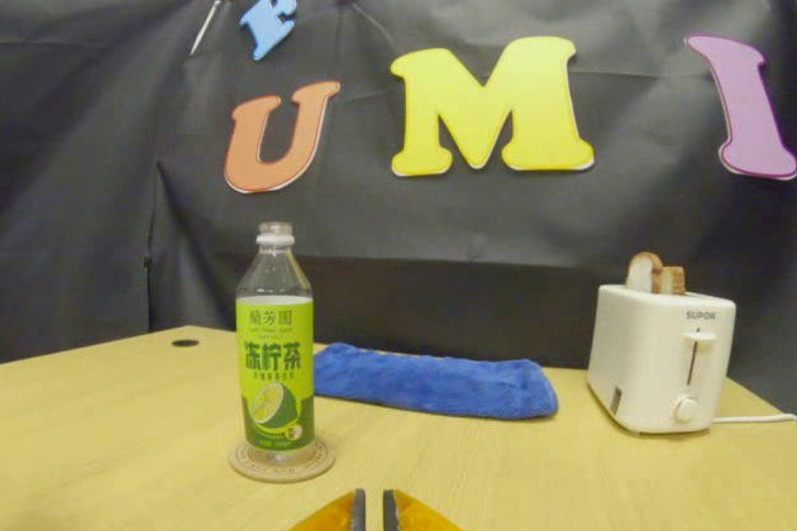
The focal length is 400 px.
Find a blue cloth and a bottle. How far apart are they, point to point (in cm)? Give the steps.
Blue cloth: at (453, 386), depth: about 49.4 cm
Bottle: at (272, 291), depth: about 27.8 cm
Offset in the image plane: about 20.6 cm
Depth offset = 49.4 - 27.8 = 21.6 cm
Straight-line distance = sqrt(offset in the image plane^2 + depth offset^2) = sqrt(20.6^2 + 21.6^2) = 29.8 cm
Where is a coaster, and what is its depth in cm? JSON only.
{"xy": [261, 472], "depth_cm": 28.3}
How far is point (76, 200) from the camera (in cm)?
75.8
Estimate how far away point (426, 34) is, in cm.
64.9
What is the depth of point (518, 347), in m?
0.635
